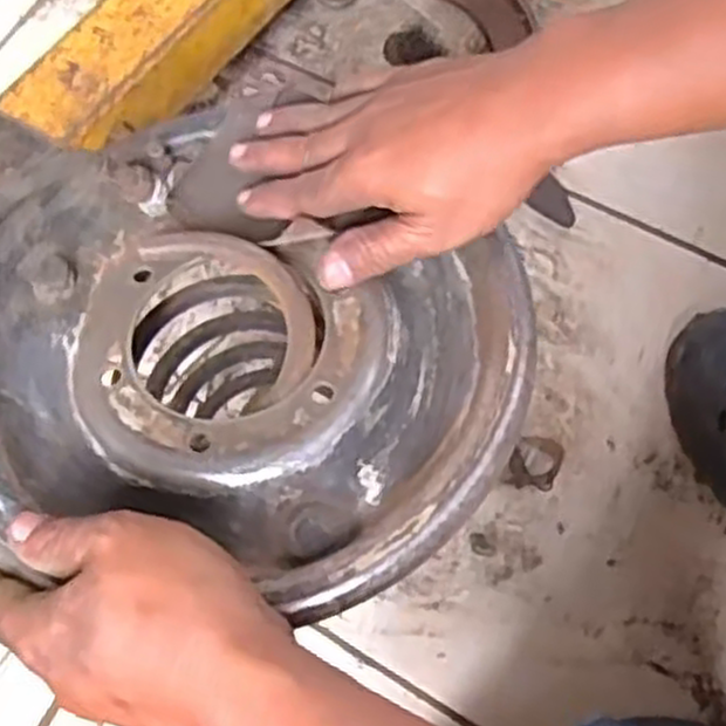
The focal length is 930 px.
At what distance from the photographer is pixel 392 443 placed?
1.321 feet

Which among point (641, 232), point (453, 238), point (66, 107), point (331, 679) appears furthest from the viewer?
point (641, 232)

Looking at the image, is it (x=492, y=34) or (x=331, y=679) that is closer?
(x=331, y=679)

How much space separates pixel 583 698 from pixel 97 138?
20.00 inches

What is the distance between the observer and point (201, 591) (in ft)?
1.046

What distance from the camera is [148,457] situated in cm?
39.6

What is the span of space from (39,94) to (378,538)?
43.2cm

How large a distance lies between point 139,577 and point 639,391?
495mm

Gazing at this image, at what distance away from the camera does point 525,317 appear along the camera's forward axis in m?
0.406

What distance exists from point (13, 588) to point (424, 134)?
9.53 inches

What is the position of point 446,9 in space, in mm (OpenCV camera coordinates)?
(77, -324, 836)

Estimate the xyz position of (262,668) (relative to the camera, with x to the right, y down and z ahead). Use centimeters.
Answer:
(-3.2, 9.5, 29.4)

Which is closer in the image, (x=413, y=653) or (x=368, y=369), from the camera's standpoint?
(x=368, y=369)

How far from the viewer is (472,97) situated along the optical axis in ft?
1.218

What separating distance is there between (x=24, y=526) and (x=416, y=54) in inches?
22.34

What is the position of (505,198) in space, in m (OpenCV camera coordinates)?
(0.059, -0.068, 0.384)

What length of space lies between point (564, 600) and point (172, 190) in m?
0.409

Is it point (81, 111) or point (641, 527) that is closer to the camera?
point (81, 111)

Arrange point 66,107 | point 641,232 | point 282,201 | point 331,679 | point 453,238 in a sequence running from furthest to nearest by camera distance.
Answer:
point 641,232 → point 66,107 → point 282,201 → point 453,238 → point 331,679

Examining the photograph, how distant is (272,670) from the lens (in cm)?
29.4

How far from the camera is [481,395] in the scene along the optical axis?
1.282ft

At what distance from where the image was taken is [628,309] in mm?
744

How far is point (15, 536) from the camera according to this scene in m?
0.360
